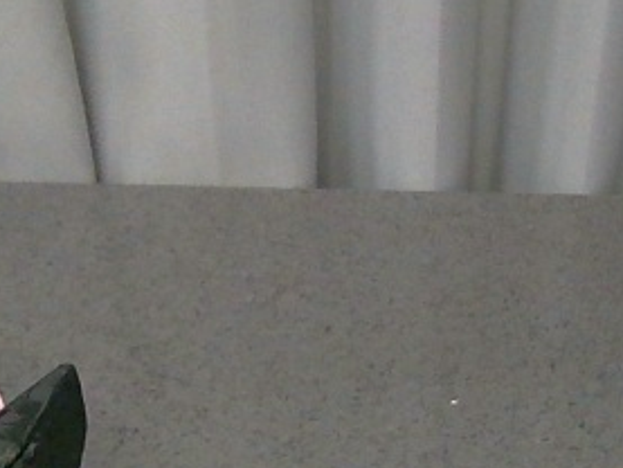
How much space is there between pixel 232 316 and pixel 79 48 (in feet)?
0.81

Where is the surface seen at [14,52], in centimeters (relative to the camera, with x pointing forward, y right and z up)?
(65.1, -21.4, 13.1)

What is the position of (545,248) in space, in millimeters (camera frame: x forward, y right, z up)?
(635, 168, -10)

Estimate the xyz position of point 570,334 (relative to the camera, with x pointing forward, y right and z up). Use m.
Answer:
(0.552, 0.161, -0.062)

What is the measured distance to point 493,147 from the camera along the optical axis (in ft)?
2.39

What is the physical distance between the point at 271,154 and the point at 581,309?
269mm

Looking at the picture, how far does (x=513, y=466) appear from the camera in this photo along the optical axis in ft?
1.52

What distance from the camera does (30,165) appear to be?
72.2cm

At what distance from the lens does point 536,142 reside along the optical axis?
27.89 inches

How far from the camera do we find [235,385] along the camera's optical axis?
52.5 cm

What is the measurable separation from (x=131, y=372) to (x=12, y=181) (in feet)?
0.88

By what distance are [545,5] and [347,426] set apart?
0.35 meters

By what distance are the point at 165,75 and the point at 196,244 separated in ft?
0.43

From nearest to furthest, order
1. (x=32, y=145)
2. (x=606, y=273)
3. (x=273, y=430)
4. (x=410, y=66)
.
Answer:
(x=273, y=430)
(x=606, y=273)
(x=410, y=66)
(x=32, y=145)

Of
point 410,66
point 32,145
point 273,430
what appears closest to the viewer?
point 273,430

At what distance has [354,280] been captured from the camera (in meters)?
0.61

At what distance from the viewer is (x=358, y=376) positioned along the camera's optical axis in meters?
0.53

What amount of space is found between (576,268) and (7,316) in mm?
379

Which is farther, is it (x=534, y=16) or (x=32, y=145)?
(x=32, y=145)

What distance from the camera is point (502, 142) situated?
2.380ft

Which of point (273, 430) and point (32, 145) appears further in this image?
point (32, 145)

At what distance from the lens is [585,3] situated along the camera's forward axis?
0.62 meters
